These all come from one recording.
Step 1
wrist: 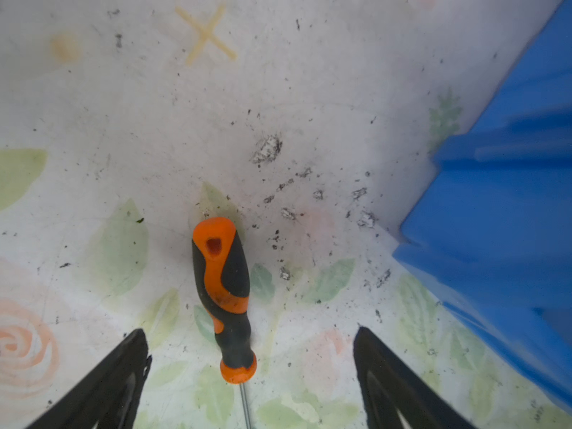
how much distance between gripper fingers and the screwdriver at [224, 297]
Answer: Close to 2.3 cm.
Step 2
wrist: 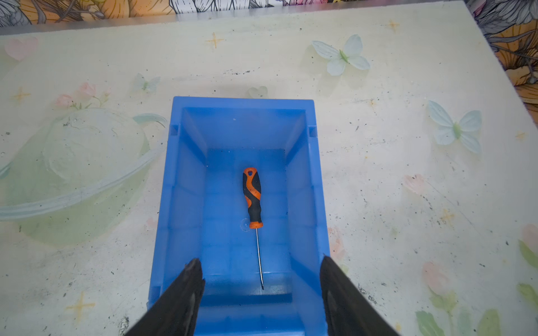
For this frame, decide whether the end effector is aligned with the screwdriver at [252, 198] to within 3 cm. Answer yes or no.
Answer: No
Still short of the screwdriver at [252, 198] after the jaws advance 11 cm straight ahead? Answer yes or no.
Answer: Yes
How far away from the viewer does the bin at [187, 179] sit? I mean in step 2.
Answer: Roughly 21.0 cm.
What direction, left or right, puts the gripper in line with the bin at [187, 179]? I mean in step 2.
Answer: Hmm, left.
